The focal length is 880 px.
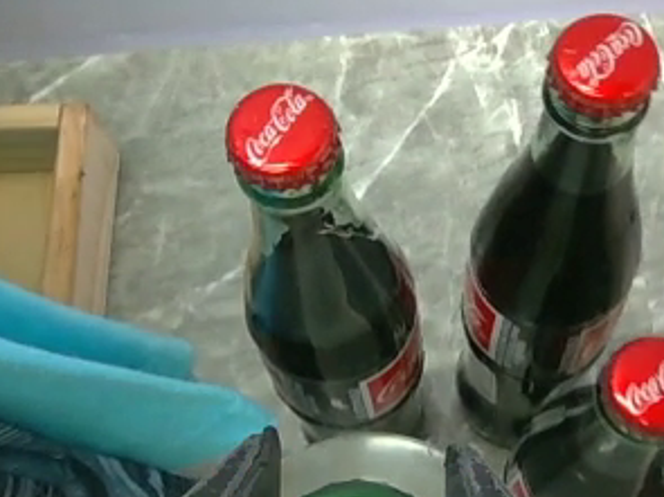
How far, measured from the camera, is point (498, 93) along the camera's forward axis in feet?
1.819

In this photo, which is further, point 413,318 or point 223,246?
point 223,246

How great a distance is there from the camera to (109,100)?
582mm

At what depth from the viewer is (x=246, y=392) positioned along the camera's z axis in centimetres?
48.6

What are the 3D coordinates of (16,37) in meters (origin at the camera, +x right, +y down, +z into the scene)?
(-0.199, -0.132, 0.595)

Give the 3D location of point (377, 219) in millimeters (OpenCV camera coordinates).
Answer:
(27, -16, 525)

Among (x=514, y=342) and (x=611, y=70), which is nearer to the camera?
(x=611, y=70)

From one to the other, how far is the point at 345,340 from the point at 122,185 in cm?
30.1

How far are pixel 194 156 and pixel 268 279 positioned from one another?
0.977 ft

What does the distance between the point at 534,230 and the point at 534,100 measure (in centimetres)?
29.5

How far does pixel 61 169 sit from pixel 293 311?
261 mm

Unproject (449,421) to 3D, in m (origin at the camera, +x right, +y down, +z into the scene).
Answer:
(0.063, 0.094, 0.466)

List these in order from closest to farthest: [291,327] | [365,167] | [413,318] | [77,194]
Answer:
[291,327]
[413,318]
[77,194]
[365,167]

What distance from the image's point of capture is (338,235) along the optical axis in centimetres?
26.3

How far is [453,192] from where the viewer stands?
1.731ft

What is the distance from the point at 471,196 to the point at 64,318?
31.9 cm

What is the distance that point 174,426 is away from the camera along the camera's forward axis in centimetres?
23.9

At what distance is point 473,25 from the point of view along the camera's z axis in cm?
57.8

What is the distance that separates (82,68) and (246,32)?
108mm

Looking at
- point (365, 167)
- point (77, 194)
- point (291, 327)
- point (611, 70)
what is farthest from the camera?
point (365, 167)

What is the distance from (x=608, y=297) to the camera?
11.65 inches

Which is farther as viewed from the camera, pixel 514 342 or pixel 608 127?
pixel 514 342

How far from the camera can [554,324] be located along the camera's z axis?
0.303m
